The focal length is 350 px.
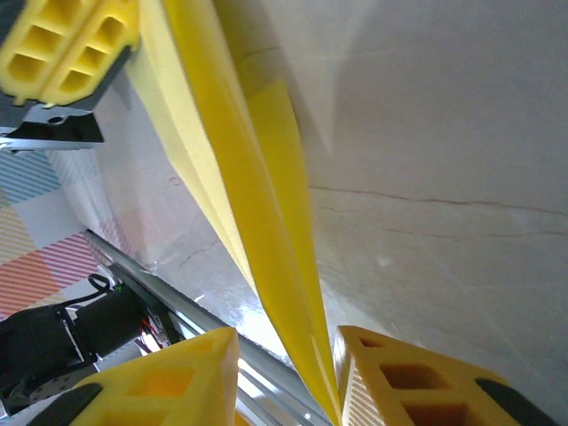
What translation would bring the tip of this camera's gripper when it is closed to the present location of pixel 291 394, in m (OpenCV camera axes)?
(0.004, 0.056, 0.083)

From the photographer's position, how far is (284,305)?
87mm

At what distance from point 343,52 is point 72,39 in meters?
0.093

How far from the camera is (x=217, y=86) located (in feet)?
0.269

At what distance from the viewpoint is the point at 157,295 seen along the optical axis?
13.22 inches

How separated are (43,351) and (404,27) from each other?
1.312 feet

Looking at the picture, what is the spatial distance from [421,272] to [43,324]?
393 millimetres

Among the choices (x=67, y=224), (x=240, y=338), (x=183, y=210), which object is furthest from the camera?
(x=67, y=224)

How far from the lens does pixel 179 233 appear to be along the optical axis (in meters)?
0.205

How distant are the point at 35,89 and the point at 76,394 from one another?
10.7 cm

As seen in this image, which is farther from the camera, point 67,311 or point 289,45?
point 67,311

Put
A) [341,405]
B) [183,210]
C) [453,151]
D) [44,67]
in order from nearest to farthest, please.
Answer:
[453,151], [341,405], [44,67], [183,210]

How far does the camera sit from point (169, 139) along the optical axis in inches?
5.93

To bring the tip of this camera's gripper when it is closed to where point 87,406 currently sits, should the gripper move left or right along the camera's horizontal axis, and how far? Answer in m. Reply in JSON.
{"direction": "left", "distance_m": 0.034}

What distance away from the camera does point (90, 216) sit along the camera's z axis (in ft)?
1.535

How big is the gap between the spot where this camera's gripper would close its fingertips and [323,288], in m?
0.027

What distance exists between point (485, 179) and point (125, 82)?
0.552ft

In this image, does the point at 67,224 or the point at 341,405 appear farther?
the point at 67,224

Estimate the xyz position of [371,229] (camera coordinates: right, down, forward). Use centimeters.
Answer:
(2.3, 0.4, 8.7)

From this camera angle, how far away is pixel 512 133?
5.5 cm

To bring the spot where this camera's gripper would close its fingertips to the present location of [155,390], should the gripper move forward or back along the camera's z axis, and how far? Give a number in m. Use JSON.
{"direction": "back", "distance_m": 0.020}

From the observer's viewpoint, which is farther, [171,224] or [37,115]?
[171,224]

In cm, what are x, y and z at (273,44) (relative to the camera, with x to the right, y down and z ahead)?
(-0.2, -4.2, 8.6)

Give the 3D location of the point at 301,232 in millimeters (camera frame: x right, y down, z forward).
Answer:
(6, 5, 95)

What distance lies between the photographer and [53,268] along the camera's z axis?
63.4 cm

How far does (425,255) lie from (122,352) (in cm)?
40.7

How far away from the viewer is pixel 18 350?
32.4 centimetres
